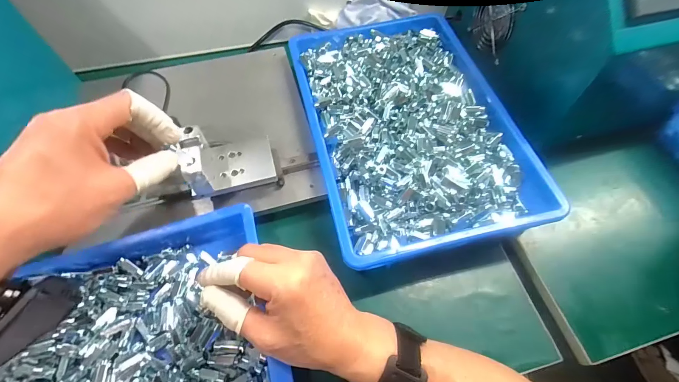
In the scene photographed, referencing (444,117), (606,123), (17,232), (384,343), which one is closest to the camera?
(17,232)

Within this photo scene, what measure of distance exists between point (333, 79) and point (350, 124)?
8.6 centimetres

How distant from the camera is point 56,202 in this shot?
0.201 m

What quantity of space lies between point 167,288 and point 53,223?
171mm

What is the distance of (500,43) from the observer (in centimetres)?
44.1

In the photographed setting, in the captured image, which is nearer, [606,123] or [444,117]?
[444,117]

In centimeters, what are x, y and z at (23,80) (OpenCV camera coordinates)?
(-38.0, -13.4, 39.8)

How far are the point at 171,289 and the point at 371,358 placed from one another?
227 mm

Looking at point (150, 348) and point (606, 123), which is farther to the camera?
point (606, 123)

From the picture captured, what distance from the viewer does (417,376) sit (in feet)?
0.821

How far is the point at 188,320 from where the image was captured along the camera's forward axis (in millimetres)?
326

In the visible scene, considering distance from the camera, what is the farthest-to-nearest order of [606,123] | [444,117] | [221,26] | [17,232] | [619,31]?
[221,26] → [606,123] → [444,117] → [619,31] → [17,232]

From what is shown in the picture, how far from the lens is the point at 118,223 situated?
0.364 metres

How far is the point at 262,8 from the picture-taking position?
1.943 feet

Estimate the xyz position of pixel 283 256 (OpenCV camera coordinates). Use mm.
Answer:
(-45, 53, 264)

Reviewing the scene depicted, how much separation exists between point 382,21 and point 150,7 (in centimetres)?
37.8

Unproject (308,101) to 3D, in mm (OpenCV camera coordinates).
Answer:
(-40, -116, 421)

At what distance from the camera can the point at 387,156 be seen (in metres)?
0.385

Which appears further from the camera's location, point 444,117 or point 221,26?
point 221,26

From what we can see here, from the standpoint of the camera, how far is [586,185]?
43.4cm

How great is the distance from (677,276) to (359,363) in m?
0.387

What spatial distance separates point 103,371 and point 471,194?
15.95 inches

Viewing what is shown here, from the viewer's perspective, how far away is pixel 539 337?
325mm
